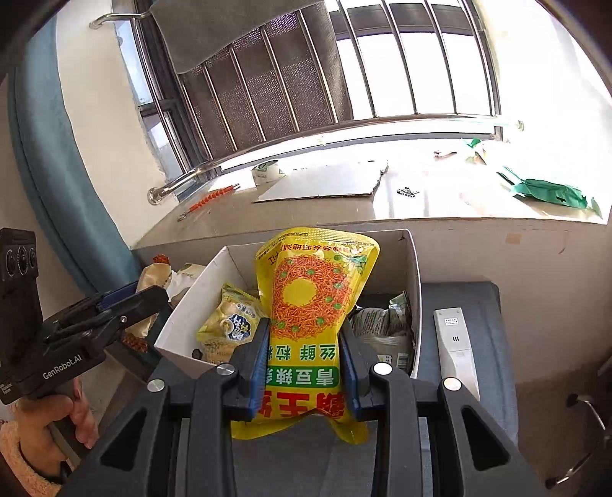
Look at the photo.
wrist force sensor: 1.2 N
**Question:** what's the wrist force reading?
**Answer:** 1.2 N

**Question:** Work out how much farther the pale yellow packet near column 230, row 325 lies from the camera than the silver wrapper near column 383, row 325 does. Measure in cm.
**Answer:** ~9.9 centimeters

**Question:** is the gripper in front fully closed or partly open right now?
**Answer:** Partly open, around a bag

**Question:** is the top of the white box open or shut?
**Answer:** Open

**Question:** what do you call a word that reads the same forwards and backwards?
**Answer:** It's called a palindrome.

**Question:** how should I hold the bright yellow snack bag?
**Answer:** Grip it gently with light, even pressure so the bag doesn't burst or crush what's inside.

